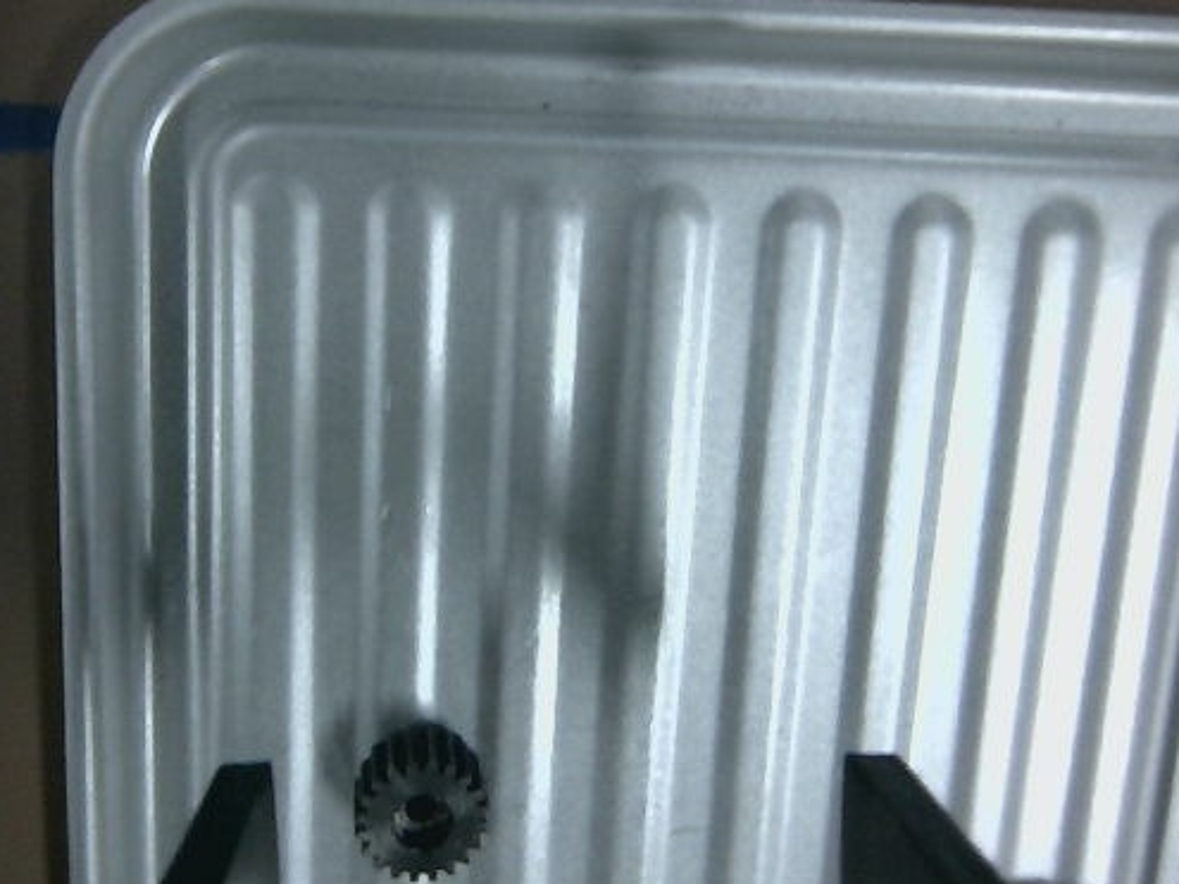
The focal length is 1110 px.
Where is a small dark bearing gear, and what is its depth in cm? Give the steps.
Location: (422, 799)
Opposite edges: (421, 723), (421, 875)
Size in the image = 875 - 723 = 152 px
Actual size ≈ 2.4 cm
Distance = focal length × actual size / size in the image = 1110 × 2.4 / 152 = 17.5 cm
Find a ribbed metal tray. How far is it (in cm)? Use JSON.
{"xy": [687, 399], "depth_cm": 17.8}
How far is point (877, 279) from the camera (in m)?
0.175
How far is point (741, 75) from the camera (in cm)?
16.9
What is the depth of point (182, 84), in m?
0.168
